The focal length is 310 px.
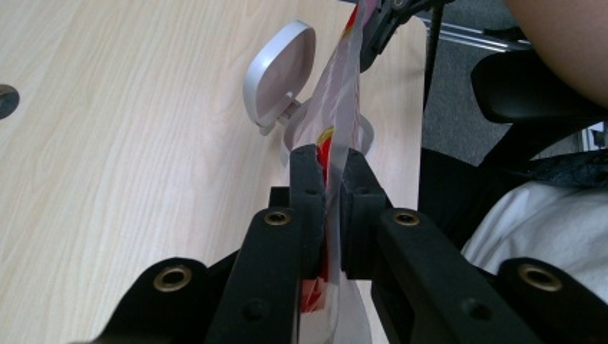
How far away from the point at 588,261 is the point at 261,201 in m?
0.325

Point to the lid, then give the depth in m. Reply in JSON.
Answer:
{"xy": [280, 70], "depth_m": 0.219}

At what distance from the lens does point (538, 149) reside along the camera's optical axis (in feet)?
1.565

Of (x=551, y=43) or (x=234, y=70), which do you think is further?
(x=234, y=70)

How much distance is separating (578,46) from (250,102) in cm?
31.3

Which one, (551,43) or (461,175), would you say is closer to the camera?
(551,43)

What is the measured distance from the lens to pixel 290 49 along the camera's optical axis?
0.699ft

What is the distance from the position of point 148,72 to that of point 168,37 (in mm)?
57

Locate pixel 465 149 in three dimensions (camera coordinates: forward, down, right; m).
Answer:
(1.073, -0.075, 0.565)

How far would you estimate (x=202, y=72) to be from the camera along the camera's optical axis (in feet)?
1.309

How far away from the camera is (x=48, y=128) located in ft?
1.188

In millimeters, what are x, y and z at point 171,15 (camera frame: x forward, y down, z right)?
(422, -214, -180)

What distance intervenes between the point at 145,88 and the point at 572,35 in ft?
1.504

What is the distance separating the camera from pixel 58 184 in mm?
344

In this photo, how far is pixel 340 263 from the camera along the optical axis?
0.088m

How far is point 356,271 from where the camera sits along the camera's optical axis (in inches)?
3.50

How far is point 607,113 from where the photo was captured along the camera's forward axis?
349 mm

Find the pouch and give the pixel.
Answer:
(344, 92)
